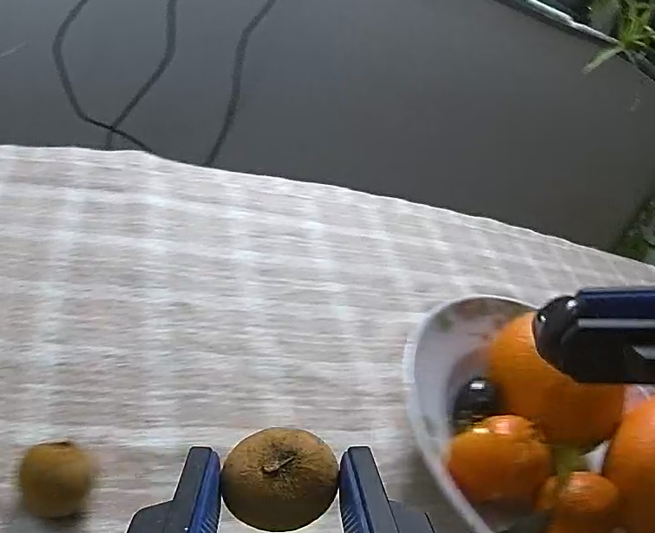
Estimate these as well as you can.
Prompt: Please tell me whether the spot at column 289, row 245 or the spot at column 512, row 172 is farther from the camera.
1) the spot at column 512, row 172 2) the spot at column 289, row 245
Response: 1

Prompt: For this photo, is the spot at column 158, row 390 or the spot at column 154, row 142 closer to the camera?
1) the spot at column 158, row 390 2) the spot at column 154, row 142
Response: 1

Prompt: Measure the straight-line distance from the spot at column 512, row 172 to the spot at column 653, row 377.
1) 15.9 cm 2) 72.4 cm 3) 33.9 cm 4) 7.4 cm
Response: 2

Prompt: What's farther from the viewpoint: the spot at column 203, row 532 or the spot at column 136, row 69?
1) the spot at column 136, row 69 2) the spot at column 203, row 532
Response: 1

Prompt: What's the camera's distance to the spot at column 653, row 377?
1) 3.1 cm 2) 12.4 cm 3) 6.2 cm 4) 24.9 cm
Response: 2

Prompt: How far apart, point to point, are the spot at column 289, row 245 and the spot at column 203, row 532?
1) 14.2 cm 2) 23.4 cm 3) 8.6 cm
Response: 2

Prompt: how far apart the spot at column 158, row 390 and the spot at column 154, row 142
1) 84.0 cm 2) 46.7 cm
Response: 2

